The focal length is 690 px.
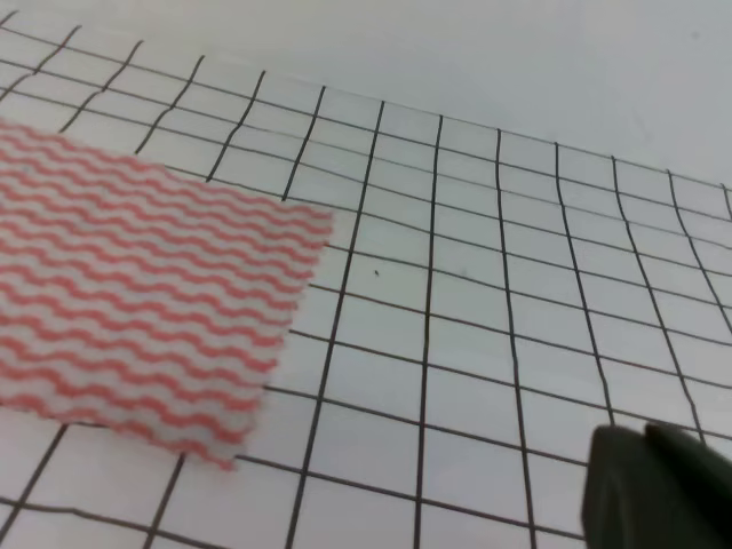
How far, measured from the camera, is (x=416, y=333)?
1.190 ft

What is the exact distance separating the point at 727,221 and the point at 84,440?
1.655 feet

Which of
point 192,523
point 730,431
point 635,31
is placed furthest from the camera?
point 635,31

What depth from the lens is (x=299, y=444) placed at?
11.44 inches

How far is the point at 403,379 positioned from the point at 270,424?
7.4 cm

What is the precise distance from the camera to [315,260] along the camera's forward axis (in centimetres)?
38.5

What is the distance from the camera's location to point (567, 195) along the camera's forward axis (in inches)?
20.42

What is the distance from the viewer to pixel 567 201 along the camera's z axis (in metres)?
0.511

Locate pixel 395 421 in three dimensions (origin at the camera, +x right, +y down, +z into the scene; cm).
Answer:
(1.9, 5.7, 31.5)

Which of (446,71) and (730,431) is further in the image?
(446,71)

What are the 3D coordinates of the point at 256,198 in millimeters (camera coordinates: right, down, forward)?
(-58, -58, 416)

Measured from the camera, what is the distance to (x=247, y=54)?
55.0 centimetres

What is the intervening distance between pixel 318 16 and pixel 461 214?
196mm

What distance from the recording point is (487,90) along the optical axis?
0.552 metres

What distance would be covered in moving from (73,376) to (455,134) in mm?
363

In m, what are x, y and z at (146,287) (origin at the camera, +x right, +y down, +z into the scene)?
(-0.099, -0.003, 0.334)

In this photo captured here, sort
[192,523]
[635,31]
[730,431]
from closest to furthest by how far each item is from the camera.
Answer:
[192,523] < [730,431] < [635,31]

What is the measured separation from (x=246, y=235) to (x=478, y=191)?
185mm

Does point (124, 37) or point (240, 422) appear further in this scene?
point (124, 37)

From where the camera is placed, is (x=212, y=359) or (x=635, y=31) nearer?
(x=212, y=359)

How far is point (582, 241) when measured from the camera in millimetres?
474

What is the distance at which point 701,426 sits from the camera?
361mm

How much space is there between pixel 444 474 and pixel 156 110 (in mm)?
313
